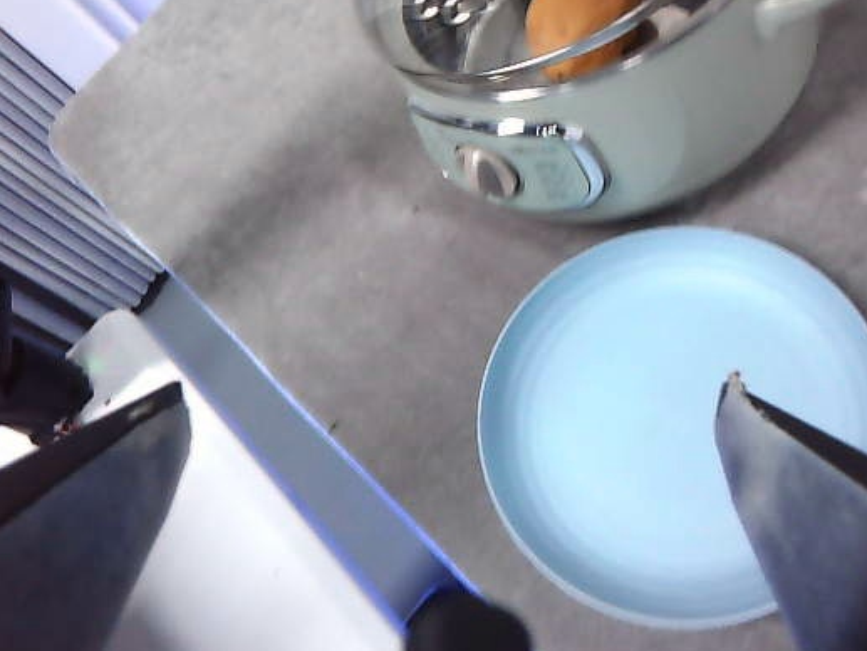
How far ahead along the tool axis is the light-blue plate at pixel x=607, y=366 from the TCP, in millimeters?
254 millimeters ahead.
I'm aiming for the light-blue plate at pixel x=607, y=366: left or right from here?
That's right.
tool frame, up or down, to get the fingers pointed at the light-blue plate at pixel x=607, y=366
Go down.
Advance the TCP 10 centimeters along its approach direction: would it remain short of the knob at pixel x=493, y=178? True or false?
True.
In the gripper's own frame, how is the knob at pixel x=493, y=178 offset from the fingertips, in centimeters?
Shift 2.2 centimeters right, 3.9 centimeters down and 29.0 centimeters forward.
